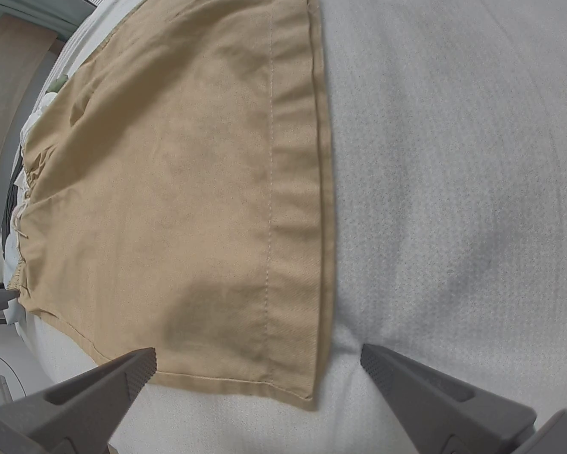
farther from viewpoint the point at <127, 94> vs the point at <270, 346>:
The point at <127, 94>
the point at <163, 94> or the point at <221, 352> in front:
The point at <221, 352>
closer to viewer the point at <233, 80> vs the point at <404, 240>:
The point at <404, 240>
depth reading for the point at <312, 122>:
0.084 m
